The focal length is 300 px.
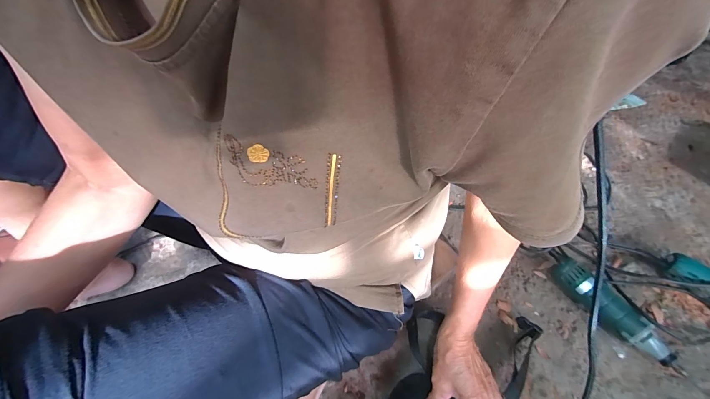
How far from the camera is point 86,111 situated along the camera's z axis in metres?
0.20

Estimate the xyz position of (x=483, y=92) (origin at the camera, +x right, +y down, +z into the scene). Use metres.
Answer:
(0.040, -0.033, 0.093)

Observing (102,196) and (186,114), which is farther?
(102,196)

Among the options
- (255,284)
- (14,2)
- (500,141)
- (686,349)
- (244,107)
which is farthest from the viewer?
(686,349)

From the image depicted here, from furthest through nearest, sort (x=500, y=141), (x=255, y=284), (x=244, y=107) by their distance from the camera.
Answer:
(x=255, y=284) → (x=244, y=107) → (x=500, y=141)

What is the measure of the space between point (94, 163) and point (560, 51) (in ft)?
1.15

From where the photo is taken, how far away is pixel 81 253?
11.52 inches

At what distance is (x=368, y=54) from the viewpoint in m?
0.12

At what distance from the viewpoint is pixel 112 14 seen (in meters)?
0.14

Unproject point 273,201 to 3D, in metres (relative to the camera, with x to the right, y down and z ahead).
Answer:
(-0.048, 0.001, 0.178)

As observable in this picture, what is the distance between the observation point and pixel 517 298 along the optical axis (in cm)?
54.7

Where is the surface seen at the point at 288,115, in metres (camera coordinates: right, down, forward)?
(-0.031, -0.039, 0.140)

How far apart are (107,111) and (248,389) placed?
219mm

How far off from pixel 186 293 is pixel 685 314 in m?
0.77

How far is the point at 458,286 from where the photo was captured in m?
0.37

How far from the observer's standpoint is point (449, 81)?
3.78 inches

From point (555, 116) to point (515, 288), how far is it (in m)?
0.56

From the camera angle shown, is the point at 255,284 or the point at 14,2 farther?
the point at 255,284

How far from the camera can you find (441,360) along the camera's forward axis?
1.269 ft

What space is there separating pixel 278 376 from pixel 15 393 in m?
0.15

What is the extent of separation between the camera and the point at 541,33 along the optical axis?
3.02 inches

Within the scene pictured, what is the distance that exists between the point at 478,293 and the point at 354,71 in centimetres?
32.2

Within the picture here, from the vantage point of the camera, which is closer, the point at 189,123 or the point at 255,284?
the point at 189,123
